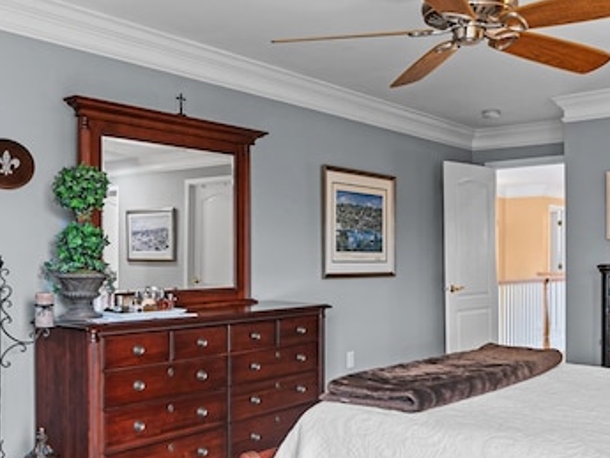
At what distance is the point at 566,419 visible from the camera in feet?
7.08

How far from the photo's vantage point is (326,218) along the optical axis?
16.7 feet

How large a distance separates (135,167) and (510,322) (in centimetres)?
653

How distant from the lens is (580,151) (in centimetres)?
549

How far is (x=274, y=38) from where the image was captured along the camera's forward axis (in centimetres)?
388

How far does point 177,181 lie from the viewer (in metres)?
4.02

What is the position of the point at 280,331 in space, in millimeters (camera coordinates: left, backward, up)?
(136, -3927, -565)

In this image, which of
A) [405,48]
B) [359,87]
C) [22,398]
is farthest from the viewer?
[359,87]

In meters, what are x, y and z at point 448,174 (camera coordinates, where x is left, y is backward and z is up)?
(-1.20, -6.05, 0.46)

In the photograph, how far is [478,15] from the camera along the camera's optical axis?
8.24 ft

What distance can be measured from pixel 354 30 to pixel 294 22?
0.35 metres

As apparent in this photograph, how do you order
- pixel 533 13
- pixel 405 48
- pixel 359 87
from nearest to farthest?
pixel 533 13 → pixel 405 48 → pixel 359 87

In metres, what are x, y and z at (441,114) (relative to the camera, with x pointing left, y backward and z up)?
(-1.12, -5.94, 0.94)

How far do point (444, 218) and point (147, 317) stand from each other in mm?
3289

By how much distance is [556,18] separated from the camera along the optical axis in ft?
8.23

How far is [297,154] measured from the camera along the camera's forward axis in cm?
491

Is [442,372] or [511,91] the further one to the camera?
[511,91]

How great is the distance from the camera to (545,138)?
6291 mm

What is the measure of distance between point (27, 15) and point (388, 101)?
9.37ft

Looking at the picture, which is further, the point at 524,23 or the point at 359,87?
the point at 359,87

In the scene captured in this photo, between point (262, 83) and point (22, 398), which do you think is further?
point (262, 83)

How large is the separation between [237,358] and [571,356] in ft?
9.66

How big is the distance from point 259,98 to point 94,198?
62.4 inches
